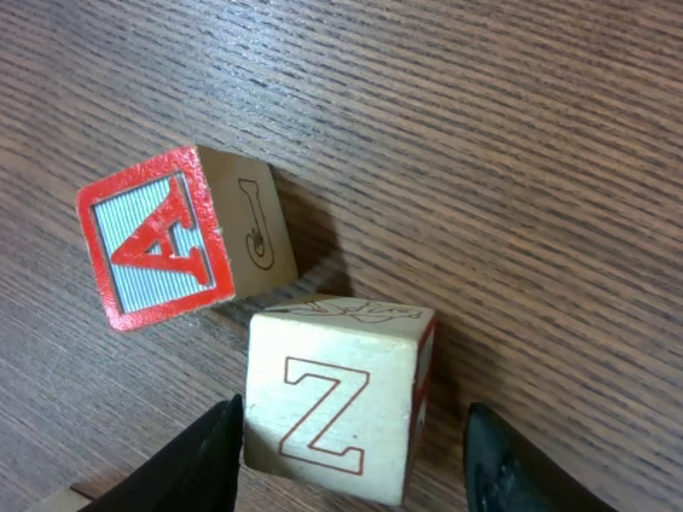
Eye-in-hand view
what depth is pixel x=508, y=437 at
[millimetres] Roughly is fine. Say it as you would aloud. seventy-four millimetres
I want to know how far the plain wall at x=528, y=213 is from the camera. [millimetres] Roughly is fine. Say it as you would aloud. plain wall not found
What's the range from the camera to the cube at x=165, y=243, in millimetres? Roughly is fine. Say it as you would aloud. eighty-six millimetres
